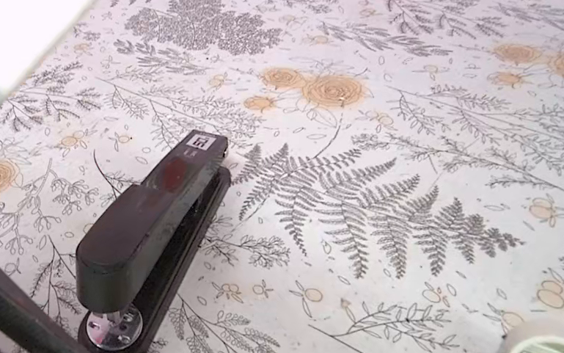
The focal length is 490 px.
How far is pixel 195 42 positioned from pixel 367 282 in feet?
0.923

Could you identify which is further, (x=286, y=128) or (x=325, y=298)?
(x=286, y=128)

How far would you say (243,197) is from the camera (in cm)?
32.6

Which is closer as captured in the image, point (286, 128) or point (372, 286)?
point (372, 286)

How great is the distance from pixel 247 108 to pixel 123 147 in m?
0.101

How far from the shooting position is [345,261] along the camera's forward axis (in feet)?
0.970

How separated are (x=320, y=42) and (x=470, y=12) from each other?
0.133m

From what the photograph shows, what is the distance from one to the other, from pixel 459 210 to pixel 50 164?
0.850 ft

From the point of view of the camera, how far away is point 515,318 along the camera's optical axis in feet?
0.926

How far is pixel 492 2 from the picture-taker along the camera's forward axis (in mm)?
543

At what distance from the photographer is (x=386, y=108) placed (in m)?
0.409

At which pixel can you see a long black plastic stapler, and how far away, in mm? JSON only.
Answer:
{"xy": [152, 247], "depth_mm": 219}

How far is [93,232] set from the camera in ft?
0.674

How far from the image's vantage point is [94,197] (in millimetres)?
313

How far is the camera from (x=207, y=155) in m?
0.287

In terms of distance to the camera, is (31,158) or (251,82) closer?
(31,158)

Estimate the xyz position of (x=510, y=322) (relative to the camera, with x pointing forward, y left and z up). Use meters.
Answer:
(0.280, -0.102, -0.068)

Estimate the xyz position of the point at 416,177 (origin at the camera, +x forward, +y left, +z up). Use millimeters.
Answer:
(355, -76, -4)
